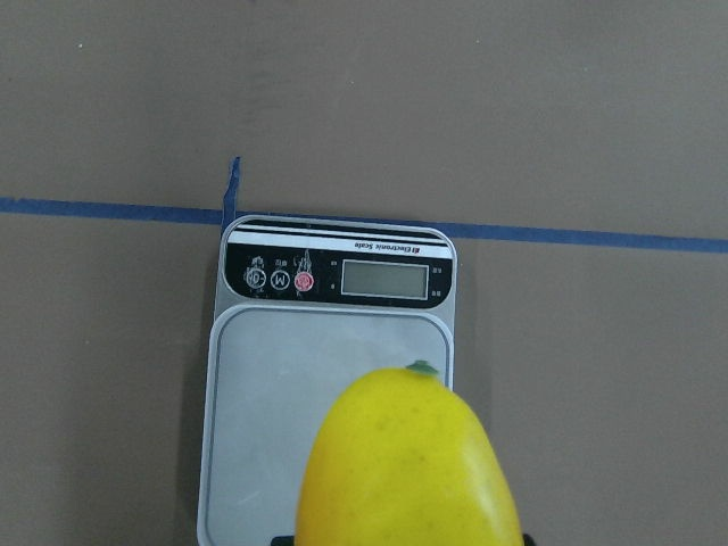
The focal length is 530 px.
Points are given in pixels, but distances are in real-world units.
<question>Quick check: how far is point 209,92 from point 633,272?</question>
<answer>Approximately 30.9 centimetres.</answer>
<question>Length of the straight line joining point 292,104 and point 256,183?</question>
<answer>Around 5.9 centimetres, point to point.</answer>
<question>For this image, determine the depth of point 292,104.</question>
<answer>The camera is 35.0 centimetres from point 292,104.</answer>
